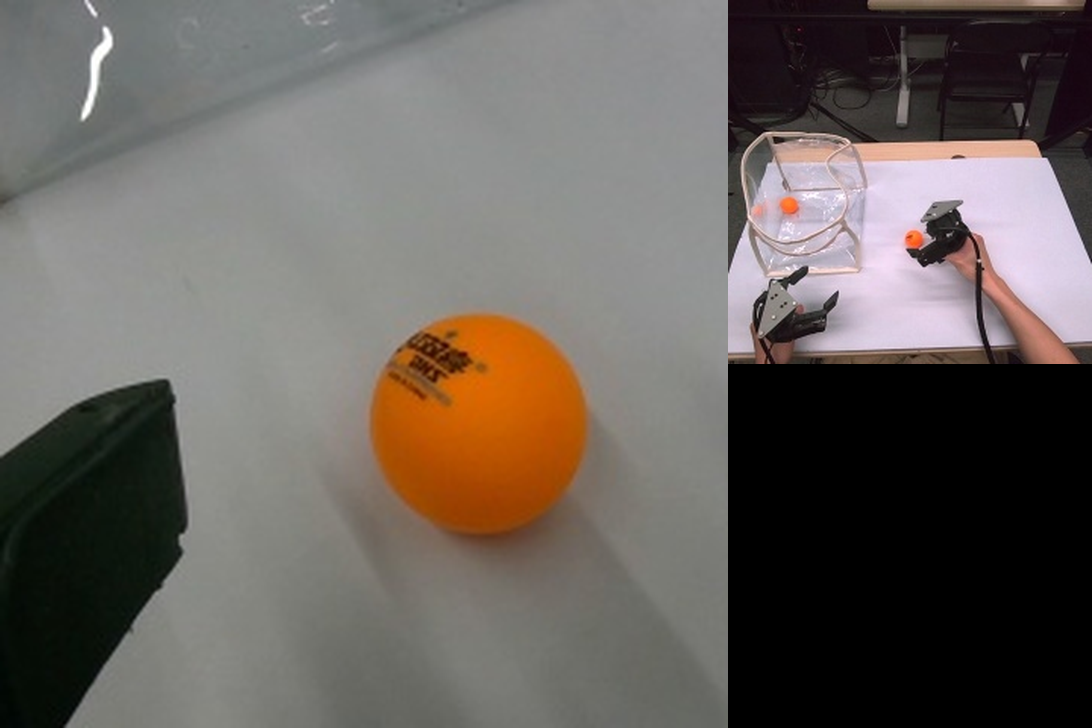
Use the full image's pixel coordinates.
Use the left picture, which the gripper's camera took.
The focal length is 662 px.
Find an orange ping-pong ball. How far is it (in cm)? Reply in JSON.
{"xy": [480, 420], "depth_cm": 10.3}
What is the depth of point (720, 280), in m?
0.163
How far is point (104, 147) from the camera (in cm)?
17.9
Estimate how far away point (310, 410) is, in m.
0.143
